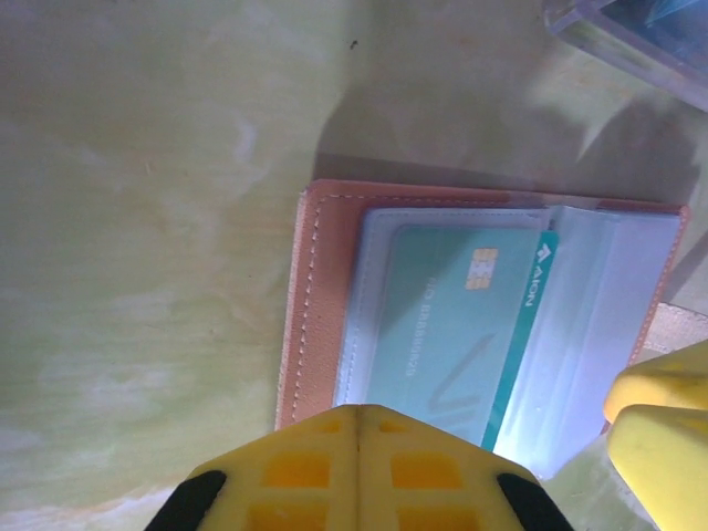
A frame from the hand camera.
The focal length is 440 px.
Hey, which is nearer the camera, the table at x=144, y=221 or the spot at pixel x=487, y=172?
The table at x=144, y=221.

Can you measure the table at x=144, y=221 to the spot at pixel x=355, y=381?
5.9 cm.

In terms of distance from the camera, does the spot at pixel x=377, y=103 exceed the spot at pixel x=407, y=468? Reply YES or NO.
YES.

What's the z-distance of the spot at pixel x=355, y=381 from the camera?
10.5 cm.

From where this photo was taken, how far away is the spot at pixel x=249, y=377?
10.0 cm.

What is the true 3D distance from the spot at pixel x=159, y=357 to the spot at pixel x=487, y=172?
9.0 cm.

